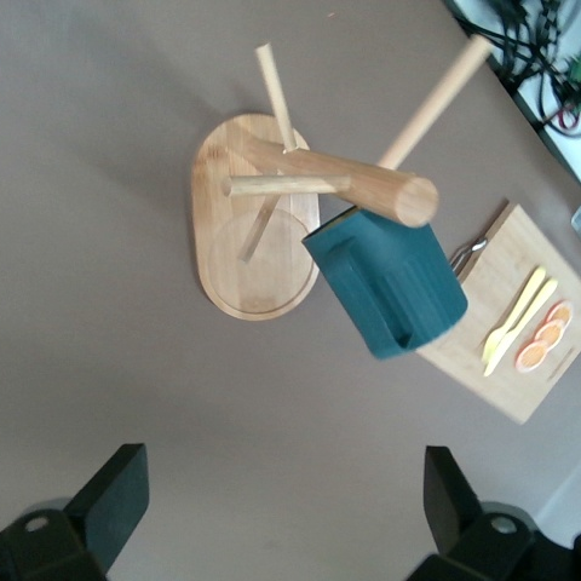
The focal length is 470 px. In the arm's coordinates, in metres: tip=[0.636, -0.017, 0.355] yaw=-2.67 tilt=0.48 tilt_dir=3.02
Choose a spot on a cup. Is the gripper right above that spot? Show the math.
Cup: pixel (387, 271)
Going straight down, the gripper lands at: (161, 248)
Gap right in the picture ≈ 0.104 m
Gap up in the picture ≈ 0.031 m, after correcting for the viewing angle (in raw pixels, the point is below the landing spot)
Picture right, in the arm's axes = (cos(yaw), sin(yaw)) = (cos(-2.67), sin(-2.67)) = (-0.891, -0.454)
Picture up, in the arm's axes = (-sin(yaw), cos(yaw)) = (0.454, -0.891)
Move = gap right × picture right + gap up × picture up = 0.104 × (-0.891, -0.454) + 0.031 × (0.454, -0.891) = (-0.079, -0.075) m
New position = tip + move = (0.636, -0.017) + (-0.079, -0.075) = (0.557, -0.092) m
Length of the move = √((-0.079)² + (-0.075)²) = 0.109 m
Lined up (within 0.02 m)? 0.109 ≥ 0.02, so no
